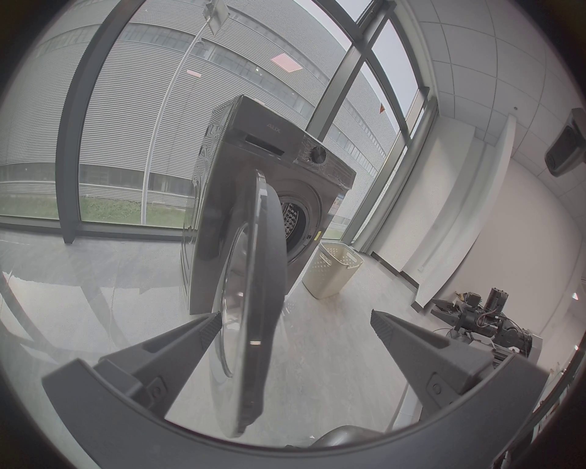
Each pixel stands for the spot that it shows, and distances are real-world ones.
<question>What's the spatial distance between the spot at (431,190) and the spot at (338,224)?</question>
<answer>About 1.60 m.</answer>
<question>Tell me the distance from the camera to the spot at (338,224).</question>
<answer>About 2.14 m.</answer>
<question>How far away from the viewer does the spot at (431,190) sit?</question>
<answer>About 1.90 m.</answer>
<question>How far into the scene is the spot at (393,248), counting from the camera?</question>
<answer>About 2.36 m.</answer>
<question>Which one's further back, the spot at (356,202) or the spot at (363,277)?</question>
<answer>The spot at (356,202).</answer>
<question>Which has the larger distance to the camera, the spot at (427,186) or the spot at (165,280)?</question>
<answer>The spot at (427,186).</answer>
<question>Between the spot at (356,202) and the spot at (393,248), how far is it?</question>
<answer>About 1.07 m.</answer>
